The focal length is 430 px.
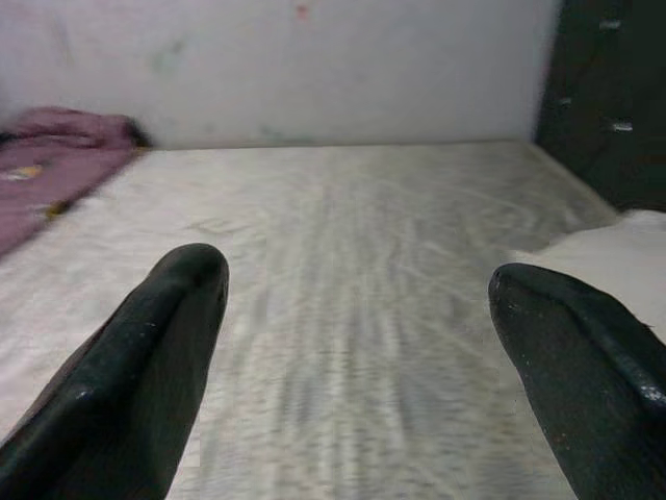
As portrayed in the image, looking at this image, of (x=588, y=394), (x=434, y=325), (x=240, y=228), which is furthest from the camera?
(x=240, y=228)

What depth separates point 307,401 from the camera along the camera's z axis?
1.755ft

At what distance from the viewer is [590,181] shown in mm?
1005

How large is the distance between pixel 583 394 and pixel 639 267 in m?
0.555

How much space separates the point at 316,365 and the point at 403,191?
0.595 m

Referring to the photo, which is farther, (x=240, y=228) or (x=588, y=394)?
(x=240, y=228)

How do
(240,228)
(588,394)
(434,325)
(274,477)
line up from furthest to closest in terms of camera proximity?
(240,228)
(434,325)
(274,477)
(588,394)

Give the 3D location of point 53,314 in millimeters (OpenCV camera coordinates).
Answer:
(-466, 109, 707)

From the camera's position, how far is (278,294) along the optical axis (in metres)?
0.722

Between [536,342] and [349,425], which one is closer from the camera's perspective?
[536,342]

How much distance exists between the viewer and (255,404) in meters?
0.533

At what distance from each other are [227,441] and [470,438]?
282mm

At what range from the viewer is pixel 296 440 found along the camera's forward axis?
489 mm

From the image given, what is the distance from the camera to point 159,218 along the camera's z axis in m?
0.986

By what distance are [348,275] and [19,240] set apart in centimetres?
72.3

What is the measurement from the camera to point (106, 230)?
951 millimetres

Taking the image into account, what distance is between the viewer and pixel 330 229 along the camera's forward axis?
906 millimetres

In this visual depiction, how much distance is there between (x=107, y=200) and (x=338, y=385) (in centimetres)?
85.5

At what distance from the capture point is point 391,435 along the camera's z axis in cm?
49.0

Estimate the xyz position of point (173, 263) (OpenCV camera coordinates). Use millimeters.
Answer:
(-33, 3, 88)

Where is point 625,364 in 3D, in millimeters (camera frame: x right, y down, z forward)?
(44, 17, 63)

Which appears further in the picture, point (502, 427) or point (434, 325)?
point (434, 325)

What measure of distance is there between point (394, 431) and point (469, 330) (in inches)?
8.41
